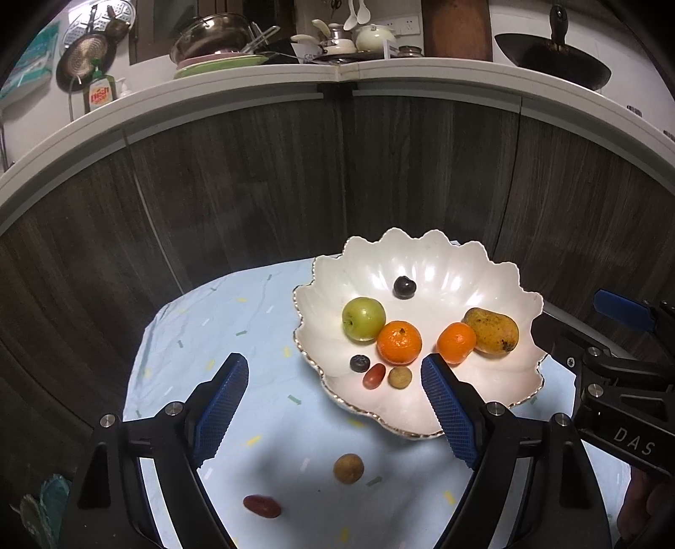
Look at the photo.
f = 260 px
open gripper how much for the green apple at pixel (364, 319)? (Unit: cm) 4.7 cm
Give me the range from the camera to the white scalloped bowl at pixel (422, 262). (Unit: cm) 35.3 cm
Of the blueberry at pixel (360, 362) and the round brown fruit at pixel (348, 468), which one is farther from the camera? The blueberry
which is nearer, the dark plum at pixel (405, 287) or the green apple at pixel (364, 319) The green apple
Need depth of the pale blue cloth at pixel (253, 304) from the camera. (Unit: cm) 35.8 cm
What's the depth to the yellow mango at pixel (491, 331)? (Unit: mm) 241 mm
